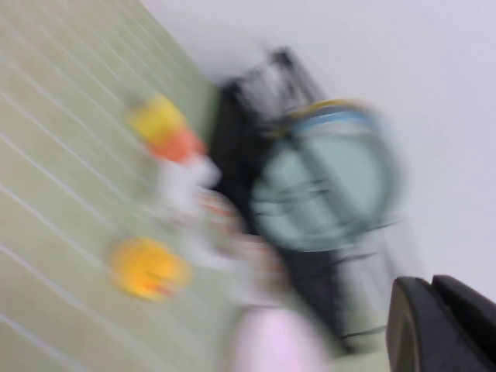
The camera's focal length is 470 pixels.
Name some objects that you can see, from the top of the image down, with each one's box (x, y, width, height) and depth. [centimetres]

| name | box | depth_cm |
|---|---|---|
| yellow and orange object | [129, 96, 76, 67] | 49.0 |
| yellow and orange object | [111, 237, 80, 64] | 36.5 |
| pink object | [228, 308, 103, 64] | 51.7 |

